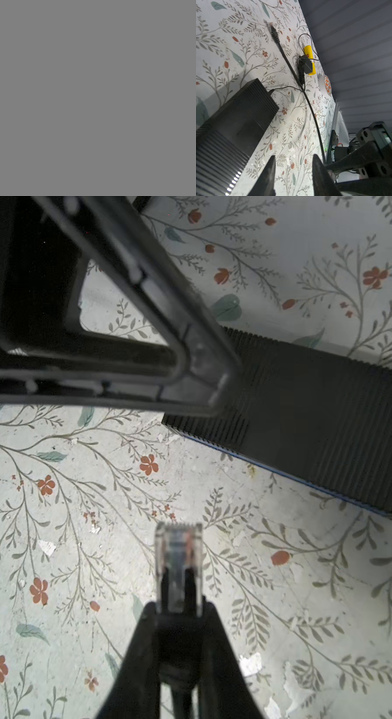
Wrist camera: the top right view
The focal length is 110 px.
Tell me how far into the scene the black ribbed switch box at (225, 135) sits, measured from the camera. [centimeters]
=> 12.7
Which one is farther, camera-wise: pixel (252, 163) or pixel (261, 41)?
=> pixel (261, 41)
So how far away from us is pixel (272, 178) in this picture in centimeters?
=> 7.6
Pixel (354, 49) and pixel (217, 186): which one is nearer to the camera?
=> pixel (217, 186)
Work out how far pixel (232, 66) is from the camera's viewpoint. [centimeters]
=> 17.5
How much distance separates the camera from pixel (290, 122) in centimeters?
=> 27.0
